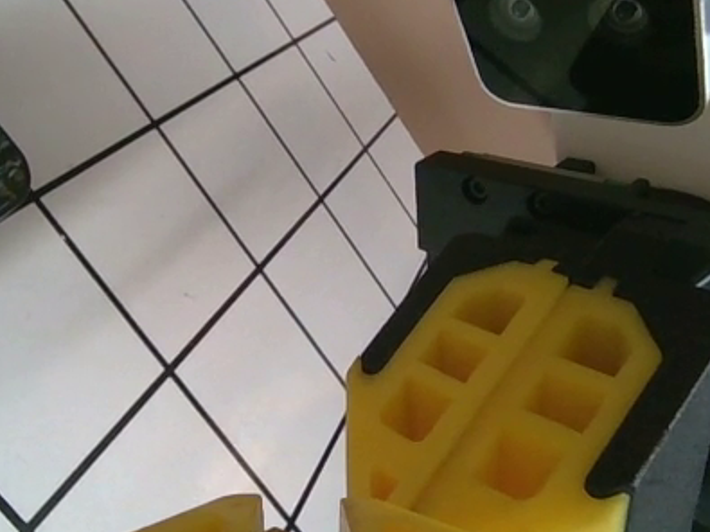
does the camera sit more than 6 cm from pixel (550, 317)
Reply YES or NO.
YES.
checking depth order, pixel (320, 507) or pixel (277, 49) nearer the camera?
Pixel (320, 507).
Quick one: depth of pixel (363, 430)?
Approx. 12.1 cm.
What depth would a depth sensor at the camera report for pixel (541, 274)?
Approx. 13.2 cm.
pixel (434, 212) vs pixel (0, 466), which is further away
Pixel (0, 466).
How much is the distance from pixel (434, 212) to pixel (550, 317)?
Approx. 5.1 cm.
